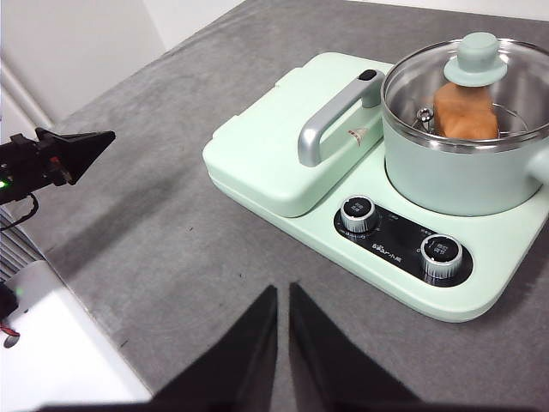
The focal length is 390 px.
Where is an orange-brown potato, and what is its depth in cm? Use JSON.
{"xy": [464, 111], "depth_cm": 33.7}
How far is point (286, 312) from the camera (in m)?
0.40
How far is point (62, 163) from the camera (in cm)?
44.9
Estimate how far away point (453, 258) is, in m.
0.32
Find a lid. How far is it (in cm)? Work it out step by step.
Pixel: (467, 62)
Edge pixels: (465, 37), (465, 152)
Size in pixels = 152 - 37 = 115 px
Physical size ≈ 9.6 cm
Depth = focal length · physical size / size in pixels = 390 · 9.6 / 115 = 32.6 cm
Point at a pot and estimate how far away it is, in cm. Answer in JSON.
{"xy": [452, 176], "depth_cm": 33.0}
